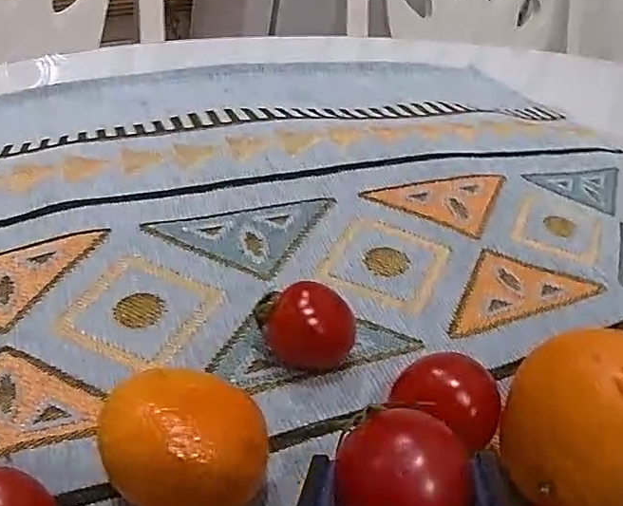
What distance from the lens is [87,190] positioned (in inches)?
9.75

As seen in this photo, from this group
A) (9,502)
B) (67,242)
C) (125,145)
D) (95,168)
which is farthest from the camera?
(125,145)

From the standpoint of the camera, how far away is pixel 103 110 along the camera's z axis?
13.12 inches

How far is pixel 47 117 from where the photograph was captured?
32.2 cm

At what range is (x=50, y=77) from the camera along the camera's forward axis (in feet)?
1.27

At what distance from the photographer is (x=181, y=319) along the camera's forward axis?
0.20 meters

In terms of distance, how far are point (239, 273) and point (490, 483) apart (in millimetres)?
142

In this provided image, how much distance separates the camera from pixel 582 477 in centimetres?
12.8

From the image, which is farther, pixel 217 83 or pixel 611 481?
pixel 217 83

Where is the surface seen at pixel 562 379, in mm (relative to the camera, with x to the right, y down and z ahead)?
(64, 32, 138)

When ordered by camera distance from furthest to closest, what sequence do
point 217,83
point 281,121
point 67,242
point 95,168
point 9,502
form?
point 217,83, point 281,121, point 95,168, point 67,242, point 9,502

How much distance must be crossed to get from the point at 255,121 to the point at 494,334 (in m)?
0.18

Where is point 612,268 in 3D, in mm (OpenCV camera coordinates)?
(144, 5, 257)

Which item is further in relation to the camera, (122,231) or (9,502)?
(122,231)

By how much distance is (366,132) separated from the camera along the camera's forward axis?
31.7 centimetres

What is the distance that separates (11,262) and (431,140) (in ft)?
0.74

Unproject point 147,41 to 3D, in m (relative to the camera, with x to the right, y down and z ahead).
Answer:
(-0.177, -0.225, 0.580)

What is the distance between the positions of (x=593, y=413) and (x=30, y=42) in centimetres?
59.2

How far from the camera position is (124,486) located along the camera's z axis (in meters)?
0.13

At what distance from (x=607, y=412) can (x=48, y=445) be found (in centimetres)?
15.5

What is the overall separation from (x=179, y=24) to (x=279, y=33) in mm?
644

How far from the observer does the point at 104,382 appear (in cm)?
17.6

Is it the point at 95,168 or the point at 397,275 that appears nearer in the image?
the point at 397,275
